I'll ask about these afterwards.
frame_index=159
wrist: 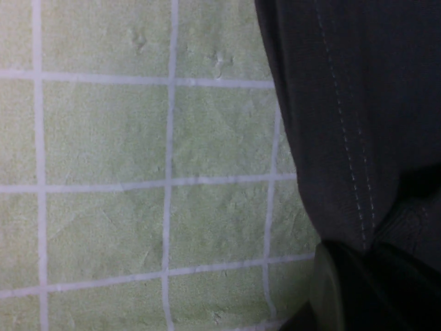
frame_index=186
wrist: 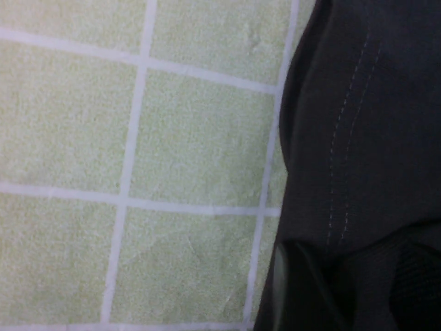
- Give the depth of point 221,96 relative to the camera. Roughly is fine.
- Roughly 13 centimeters
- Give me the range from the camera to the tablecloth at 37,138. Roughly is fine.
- Roughly 11 centimeters
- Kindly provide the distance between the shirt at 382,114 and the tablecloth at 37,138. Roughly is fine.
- Roughly 11 centimeters
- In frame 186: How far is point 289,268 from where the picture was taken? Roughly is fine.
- Roughly 11 centimeters
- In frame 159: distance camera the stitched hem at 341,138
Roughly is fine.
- Roughly 14 centimeters
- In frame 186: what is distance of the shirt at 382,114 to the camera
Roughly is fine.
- Roughly 14 centimeters
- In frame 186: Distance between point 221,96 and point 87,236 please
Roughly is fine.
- Roughly 6 centimeters
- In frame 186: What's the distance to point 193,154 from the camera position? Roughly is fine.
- Roughly 13 centimeters
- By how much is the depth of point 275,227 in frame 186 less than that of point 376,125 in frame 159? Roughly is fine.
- 4 centimeters
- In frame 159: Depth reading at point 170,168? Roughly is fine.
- Roughly 16 centimeters
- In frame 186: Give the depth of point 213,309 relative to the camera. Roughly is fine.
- Roughly 14 centimeters
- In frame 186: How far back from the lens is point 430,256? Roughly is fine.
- Roughly 11 centimeters
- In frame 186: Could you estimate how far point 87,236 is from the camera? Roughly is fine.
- Roughly 12 centimeters
